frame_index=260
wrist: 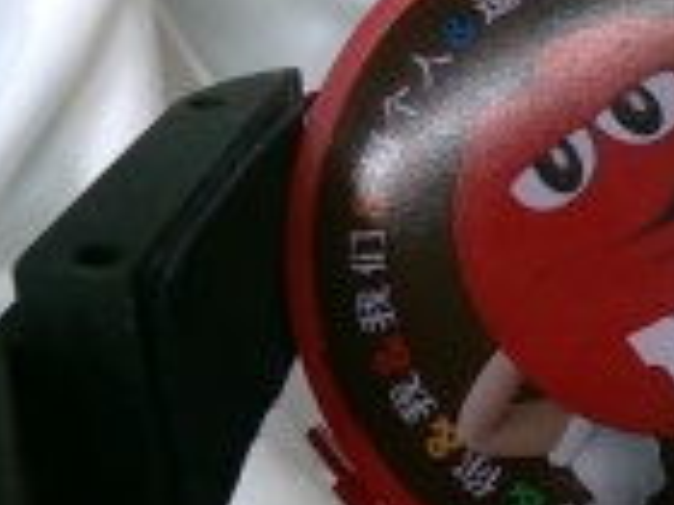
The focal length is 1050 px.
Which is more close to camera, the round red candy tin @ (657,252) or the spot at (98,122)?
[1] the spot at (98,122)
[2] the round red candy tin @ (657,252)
2

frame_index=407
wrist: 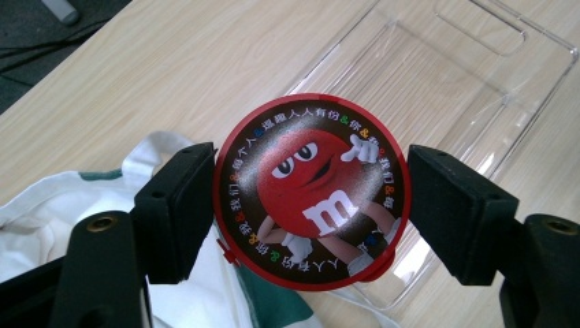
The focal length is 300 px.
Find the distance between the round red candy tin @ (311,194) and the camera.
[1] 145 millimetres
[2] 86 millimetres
2

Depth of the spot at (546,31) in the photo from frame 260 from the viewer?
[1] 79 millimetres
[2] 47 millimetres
1

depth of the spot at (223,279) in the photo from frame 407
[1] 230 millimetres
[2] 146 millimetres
1

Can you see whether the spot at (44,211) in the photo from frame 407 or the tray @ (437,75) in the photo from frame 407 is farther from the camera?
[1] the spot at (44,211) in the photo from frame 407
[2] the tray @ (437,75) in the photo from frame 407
2

